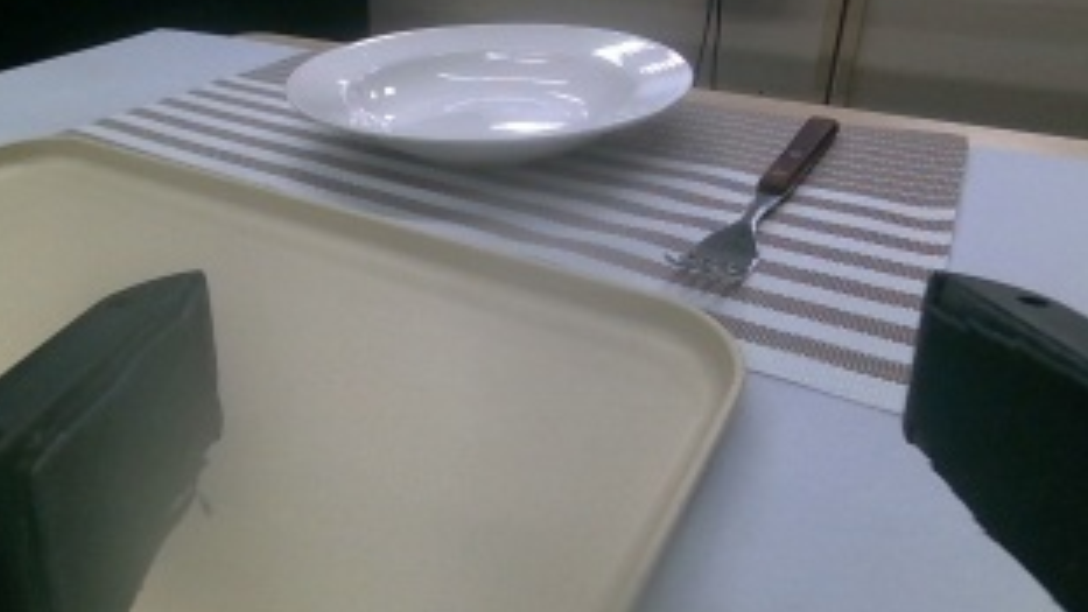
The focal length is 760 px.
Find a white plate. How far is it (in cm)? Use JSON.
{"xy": [481, 92], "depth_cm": 46.3}
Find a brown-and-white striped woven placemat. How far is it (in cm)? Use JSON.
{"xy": [592, 208], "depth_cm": 33.1}
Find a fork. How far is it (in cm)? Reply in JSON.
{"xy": [722, 260], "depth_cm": 28.8}
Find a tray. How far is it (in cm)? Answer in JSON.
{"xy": [481, 400], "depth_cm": 21.6}
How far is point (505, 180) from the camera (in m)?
0.361
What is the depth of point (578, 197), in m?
0.341
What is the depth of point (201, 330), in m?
0.083
